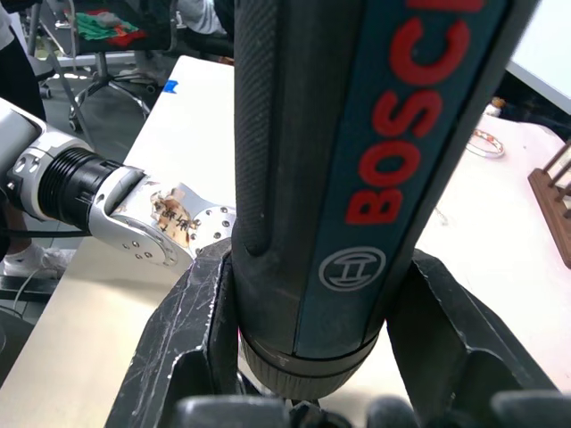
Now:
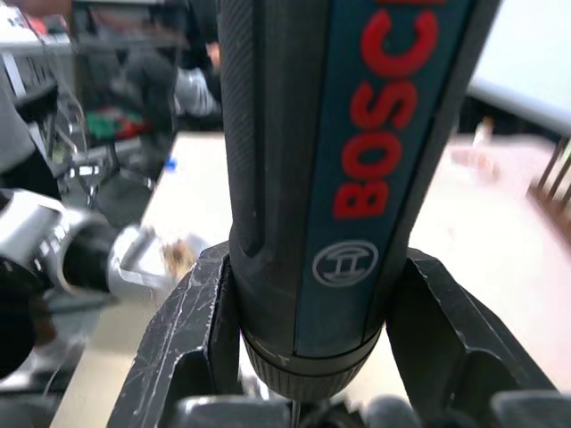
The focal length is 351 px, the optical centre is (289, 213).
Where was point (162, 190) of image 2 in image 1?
[156, 117]
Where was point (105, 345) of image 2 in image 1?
[83, 275]
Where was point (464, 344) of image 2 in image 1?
on the gripper
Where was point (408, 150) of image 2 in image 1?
on the gripper
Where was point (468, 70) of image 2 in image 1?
on the gripper
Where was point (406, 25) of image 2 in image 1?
on the gripper
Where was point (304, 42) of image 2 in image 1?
on the gripper
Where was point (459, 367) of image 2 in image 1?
on the gripper
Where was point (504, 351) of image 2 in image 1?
on the gripper
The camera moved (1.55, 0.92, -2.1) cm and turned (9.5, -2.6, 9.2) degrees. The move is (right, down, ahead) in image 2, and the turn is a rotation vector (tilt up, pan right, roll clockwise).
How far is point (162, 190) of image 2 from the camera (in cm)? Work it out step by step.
Match in image 1: (156, 117)
Lens distortion: small
Without the rotation = (156, 117) rotated by (-9.5, 2.6, -9.2) degrees = (169, 198)
Parallax in y = 198 - 190 = 8 px, too small to triangulate
Depth ≈ 53.9 cm
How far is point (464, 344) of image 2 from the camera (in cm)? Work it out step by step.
Match in image 1: it moves with the camera, so can't triangulate
Depth ≈ 5.8 cm
